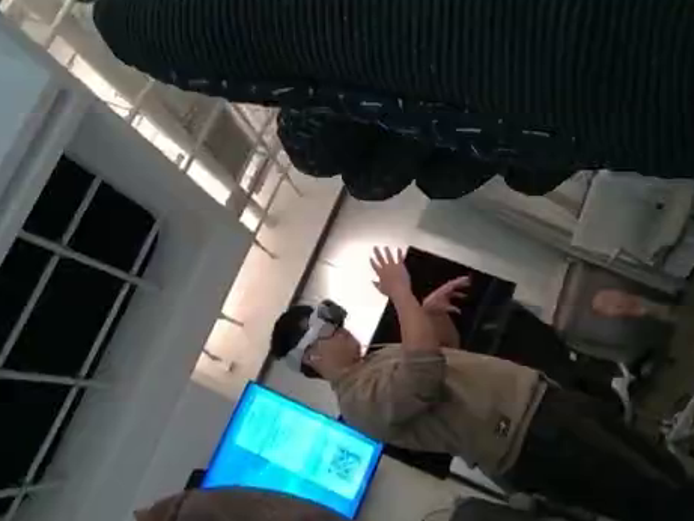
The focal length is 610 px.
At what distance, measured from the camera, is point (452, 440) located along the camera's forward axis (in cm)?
137.3

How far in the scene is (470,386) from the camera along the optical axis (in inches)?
53.70

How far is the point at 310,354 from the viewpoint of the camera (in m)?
1.591

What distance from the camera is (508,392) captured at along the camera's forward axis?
4.397 ft

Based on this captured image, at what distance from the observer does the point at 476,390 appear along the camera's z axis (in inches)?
53.33

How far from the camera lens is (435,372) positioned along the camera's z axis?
1361 millimetres

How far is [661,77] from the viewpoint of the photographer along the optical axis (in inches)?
2.58
